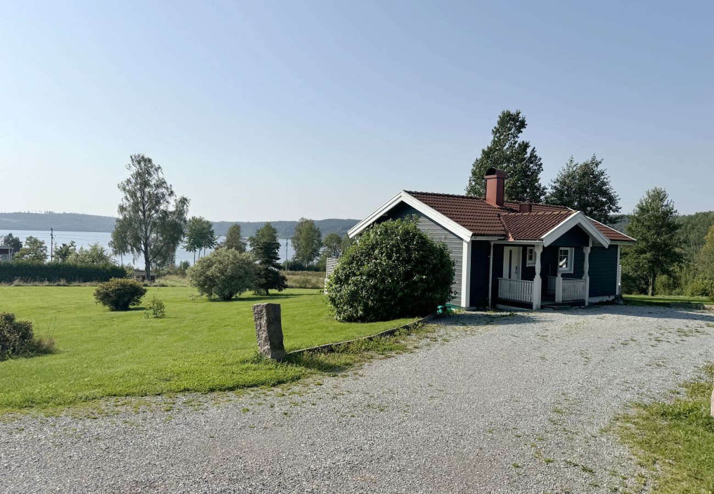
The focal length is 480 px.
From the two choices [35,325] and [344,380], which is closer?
[344,380]

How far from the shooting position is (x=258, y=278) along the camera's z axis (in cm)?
2941

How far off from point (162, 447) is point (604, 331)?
1216 cm

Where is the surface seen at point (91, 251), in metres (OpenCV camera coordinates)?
(-26.26, 0.46, 47.91)

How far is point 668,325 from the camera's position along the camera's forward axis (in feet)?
48.5

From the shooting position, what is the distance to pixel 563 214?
19375 millimetres

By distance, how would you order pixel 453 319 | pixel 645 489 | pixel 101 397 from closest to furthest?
1. pixel 645 489
2. pixel 101 397
3. pixel 453 319

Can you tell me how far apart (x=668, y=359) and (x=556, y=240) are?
8.28 metres

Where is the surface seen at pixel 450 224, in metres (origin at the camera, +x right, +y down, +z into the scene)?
(3.47, -0.84, 17.91)

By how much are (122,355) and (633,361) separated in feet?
36.7

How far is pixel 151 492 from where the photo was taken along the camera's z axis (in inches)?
179

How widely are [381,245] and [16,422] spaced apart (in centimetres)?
1118

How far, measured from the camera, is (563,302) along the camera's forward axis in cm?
1886

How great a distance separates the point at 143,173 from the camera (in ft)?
168

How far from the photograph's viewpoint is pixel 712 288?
2467 centimetres

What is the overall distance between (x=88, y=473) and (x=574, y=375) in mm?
7868

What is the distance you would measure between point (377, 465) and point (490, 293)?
46.3 ft

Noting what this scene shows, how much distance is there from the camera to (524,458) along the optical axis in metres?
5.42

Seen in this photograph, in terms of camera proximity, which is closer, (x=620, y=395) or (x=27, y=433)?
(x=27, y=433)

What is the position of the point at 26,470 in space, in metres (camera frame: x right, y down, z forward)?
(-3.39, 2.29, 4.96)

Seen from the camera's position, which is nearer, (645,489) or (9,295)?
(645,489)

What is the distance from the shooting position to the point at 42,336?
13.6 meters

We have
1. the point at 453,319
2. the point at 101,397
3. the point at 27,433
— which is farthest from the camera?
the point at 453,319
